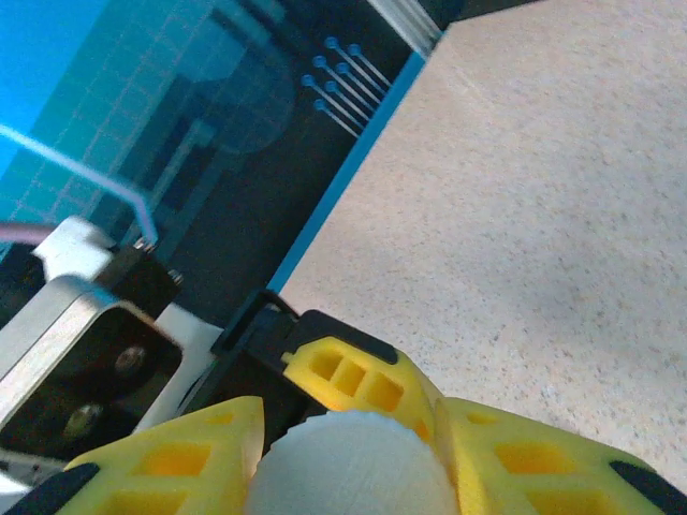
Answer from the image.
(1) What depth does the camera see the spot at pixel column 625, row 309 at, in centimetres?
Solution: About 30.4 cm
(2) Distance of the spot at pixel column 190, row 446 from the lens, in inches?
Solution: About 2.8 in
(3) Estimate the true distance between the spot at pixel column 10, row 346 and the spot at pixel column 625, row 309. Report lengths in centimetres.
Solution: About 35.1 cm
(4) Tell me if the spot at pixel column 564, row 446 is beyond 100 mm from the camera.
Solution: No
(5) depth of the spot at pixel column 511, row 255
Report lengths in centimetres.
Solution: About 39.7 cm
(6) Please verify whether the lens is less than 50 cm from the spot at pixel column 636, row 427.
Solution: Yes
